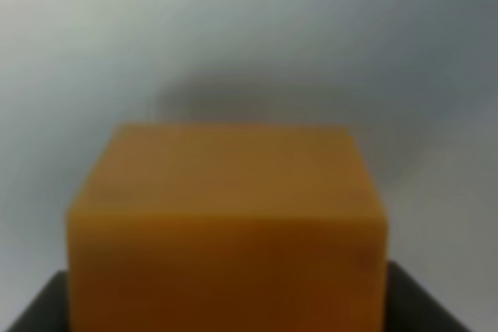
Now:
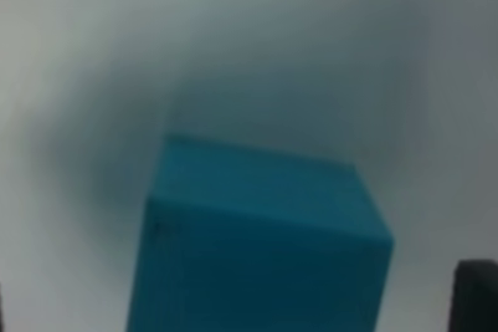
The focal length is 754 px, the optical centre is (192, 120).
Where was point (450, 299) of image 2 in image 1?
on the gripper
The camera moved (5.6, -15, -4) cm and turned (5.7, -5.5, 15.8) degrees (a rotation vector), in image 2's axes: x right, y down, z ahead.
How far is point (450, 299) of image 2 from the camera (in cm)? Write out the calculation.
Match in image 1: it moves with the camera, so can't triangulate
Estimated depth ≈ 10.4 cm
